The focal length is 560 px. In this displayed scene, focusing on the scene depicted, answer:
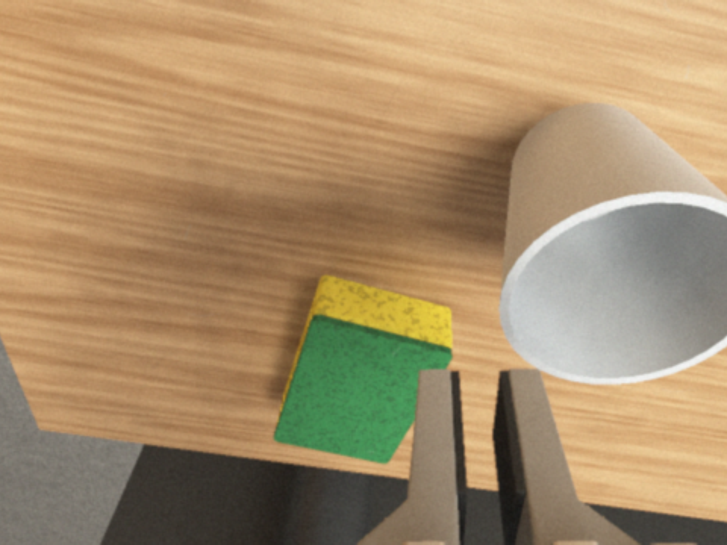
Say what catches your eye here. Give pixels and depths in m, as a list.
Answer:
- sponge (361, 370): 0.264 m
- cup (623, 261): 0.210 m

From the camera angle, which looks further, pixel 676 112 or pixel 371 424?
pixel 371 424

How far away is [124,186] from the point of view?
0.813 ft

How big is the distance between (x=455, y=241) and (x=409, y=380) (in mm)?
70

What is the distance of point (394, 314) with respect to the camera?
0.856 feet

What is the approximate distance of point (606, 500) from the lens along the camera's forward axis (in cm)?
39.1

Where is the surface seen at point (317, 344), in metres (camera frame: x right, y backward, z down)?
(-0.020, -0.254, 0.032)

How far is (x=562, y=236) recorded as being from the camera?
0.739ft

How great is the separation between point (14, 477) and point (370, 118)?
2190 mm

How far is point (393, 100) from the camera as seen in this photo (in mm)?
209

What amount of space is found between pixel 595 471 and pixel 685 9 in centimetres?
29.7

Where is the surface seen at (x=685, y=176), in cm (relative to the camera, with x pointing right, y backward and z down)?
(8.7, -14.5, -2.6)

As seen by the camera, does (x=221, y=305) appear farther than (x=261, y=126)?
Yes

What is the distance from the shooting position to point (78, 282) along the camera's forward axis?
0.289 m

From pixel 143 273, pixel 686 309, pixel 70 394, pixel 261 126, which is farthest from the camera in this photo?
pixel 70 394

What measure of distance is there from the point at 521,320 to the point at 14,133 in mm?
211

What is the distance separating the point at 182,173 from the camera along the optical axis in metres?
0.240

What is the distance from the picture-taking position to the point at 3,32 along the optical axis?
0.684 ft
